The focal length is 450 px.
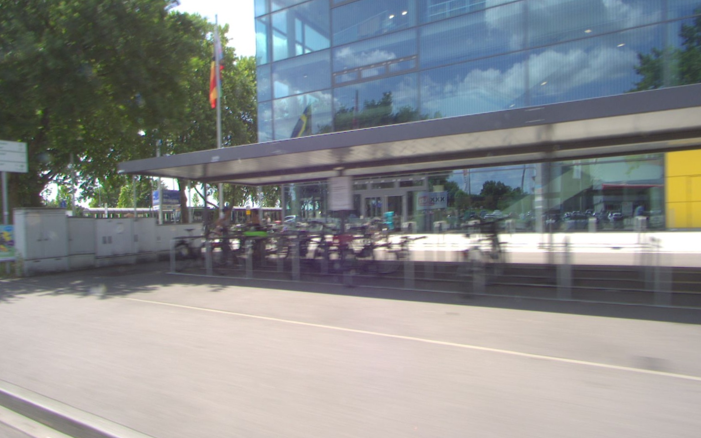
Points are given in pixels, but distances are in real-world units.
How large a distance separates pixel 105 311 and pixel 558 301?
681cm

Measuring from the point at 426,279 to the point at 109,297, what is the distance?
235 inches

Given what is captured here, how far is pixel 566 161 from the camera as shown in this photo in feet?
34.3

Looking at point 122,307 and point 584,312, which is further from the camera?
point 122,307

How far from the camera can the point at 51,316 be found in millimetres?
6222

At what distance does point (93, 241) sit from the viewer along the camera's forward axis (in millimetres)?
11759

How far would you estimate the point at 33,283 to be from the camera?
9.17 m

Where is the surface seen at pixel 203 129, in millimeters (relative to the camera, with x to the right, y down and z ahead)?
(-13354, -7778, 39615)

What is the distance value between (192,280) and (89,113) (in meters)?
5.70

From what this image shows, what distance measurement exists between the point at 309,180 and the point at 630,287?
8529 mm

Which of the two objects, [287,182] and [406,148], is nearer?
[406,148]

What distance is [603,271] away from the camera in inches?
379

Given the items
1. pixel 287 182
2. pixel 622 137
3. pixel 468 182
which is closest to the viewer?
pixel 622 137

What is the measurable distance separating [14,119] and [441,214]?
114 feet

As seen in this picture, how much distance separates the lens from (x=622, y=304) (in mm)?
6675

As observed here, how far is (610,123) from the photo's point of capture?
257 inches

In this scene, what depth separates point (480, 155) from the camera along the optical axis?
28.8ft

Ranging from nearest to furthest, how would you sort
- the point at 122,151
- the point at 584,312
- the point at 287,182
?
the point at 584,312
the point at 287,182
the point at 122,151

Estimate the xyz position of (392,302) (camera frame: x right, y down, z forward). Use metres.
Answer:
(0.65, 1.26, 7.02)

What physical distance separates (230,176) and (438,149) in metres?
5.71

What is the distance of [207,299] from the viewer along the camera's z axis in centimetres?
730

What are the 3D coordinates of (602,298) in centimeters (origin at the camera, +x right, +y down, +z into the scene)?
(387, 117, 713)

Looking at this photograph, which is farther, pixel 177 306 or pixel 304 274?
pixel 304 274
